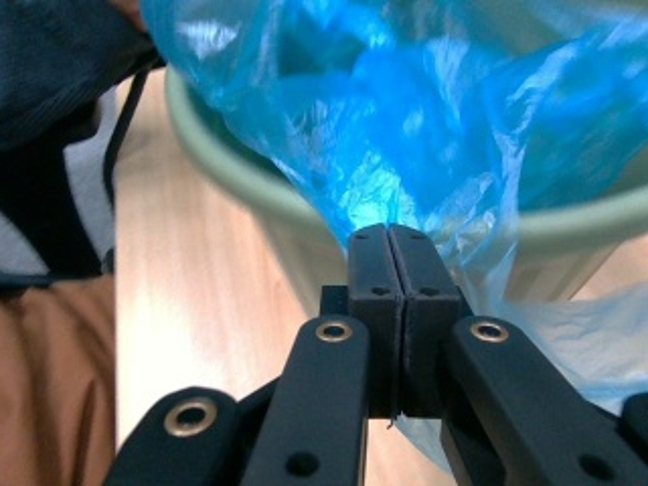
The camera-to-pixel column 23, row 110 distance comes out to 381 millimetres.
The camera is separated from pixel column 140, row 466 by 51 millimetres.
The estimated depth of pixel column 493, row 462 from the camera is 65 millimetres.
